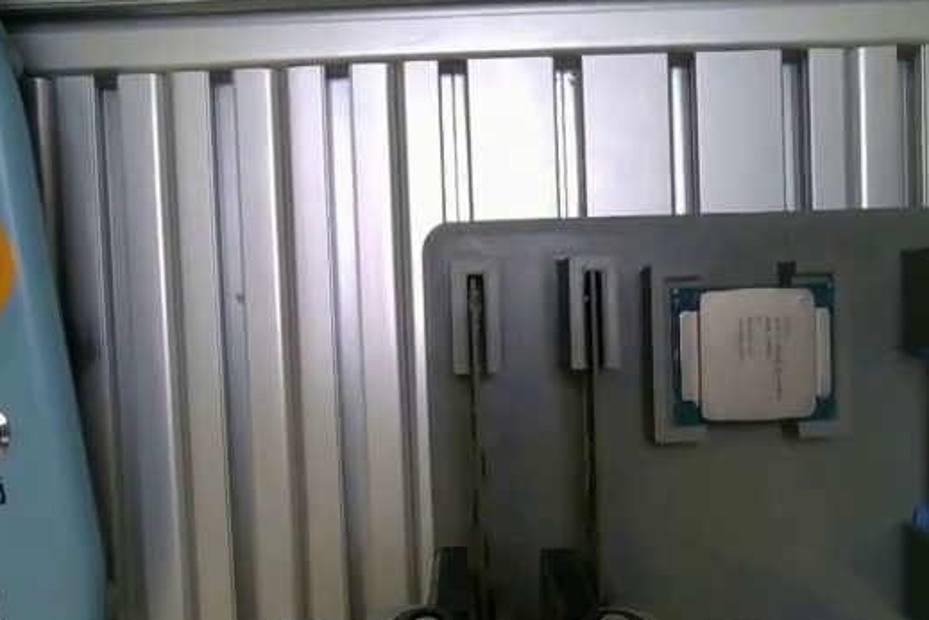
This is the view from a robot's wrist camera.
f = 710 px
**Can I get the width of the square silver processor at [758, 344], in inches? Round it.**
2in

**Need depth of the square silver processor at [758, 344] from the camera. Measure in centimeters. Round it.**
22cm

